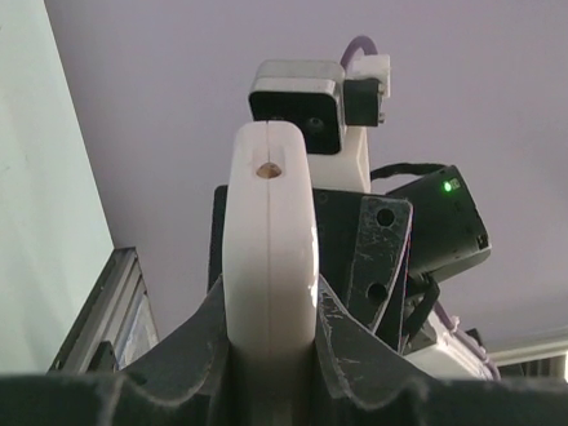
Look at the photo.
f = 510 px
Prompt: Next: the point at 136,70 or the point at 226,271, which is closer to the camera?
Response: the point at 226,271

Prompt: How far is the point at 109,41 away from the remote seen at 270,239? (in cm)
Response: 64.6 centimeters

Prompt: Can you tell if the point at 313,7 is closer to the camera than the remote seen at 270,239?
Response: no

